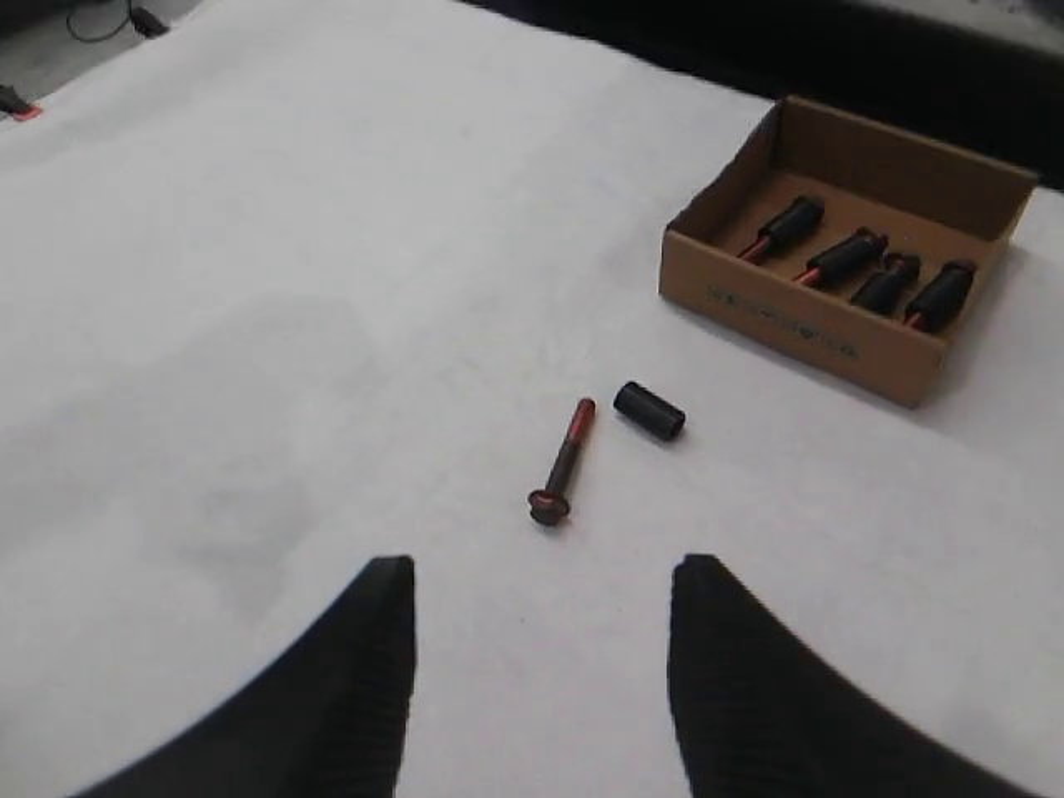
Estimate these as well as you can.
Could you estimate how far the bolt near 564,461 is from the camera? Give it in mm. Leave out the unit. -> 376
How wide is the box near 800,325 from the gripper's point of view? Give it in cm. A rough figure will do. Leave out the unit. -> 15
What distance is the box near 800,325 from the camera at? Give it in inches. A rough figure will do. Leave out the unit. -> 16
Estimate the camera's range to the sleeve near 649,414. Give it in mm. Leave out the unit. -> 386
